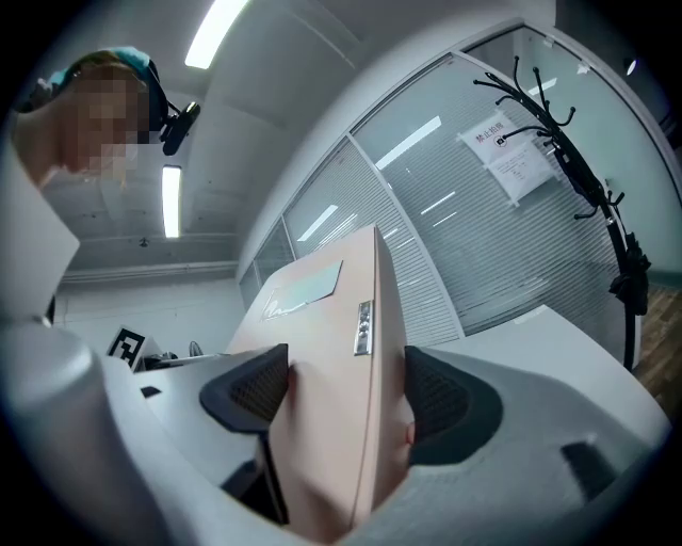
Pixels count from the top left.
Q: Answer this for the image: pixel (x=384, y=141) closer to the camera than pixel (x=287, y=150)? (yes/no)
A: yes
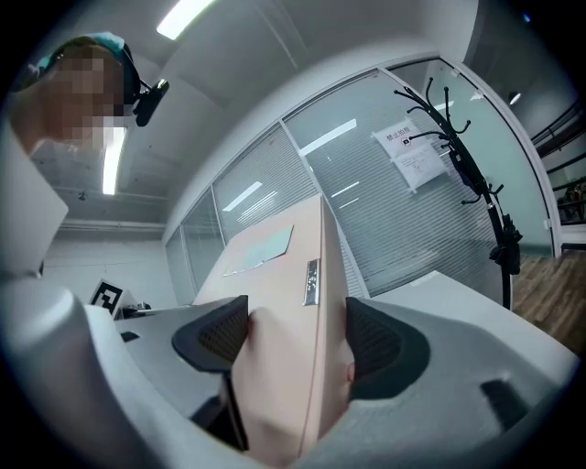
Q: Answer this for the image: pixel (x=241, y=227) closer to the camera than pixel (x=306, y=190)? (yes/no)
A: no
